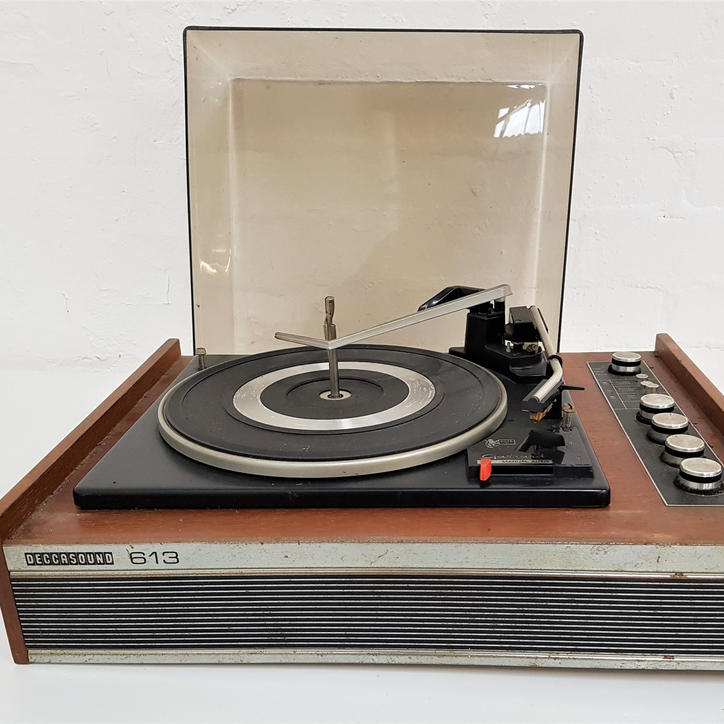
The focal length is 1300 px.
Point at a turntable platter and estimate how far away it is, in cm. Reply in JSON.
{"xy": [327, 429], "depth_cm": 94.5}
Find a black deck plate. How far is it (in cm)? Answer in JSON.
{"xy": [227, 489], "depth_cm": 87.7}
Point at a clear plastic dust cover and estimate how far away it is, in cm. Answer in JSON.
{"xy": [374, 175], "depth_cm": 127.2}
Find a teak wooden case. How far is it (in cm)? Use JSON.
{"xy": [613, 523], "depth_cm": 85.9}
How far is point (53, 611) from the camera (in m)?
0.861
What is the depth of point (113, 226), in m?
1.494
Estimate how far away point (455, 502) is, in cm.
87.5
